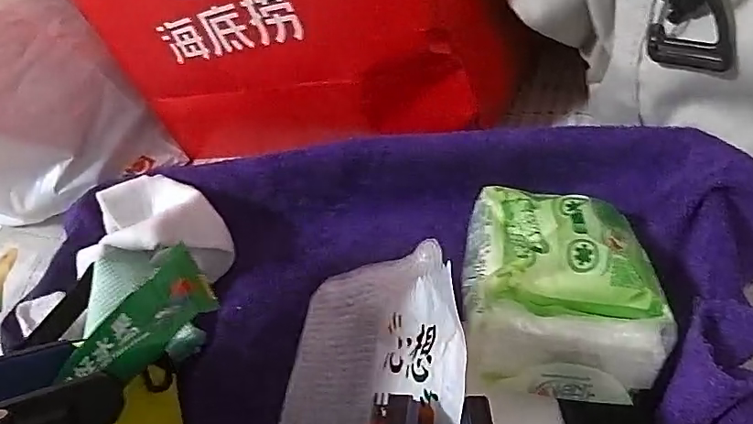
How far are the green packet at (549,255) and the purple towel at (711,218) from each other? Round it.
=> 6 cm.
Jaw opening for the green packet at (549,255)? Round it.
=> 5 cm.
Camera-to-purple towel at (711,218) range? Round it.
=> 17 cm.
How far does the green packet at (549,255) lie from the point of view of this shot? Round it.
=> 15 cm.
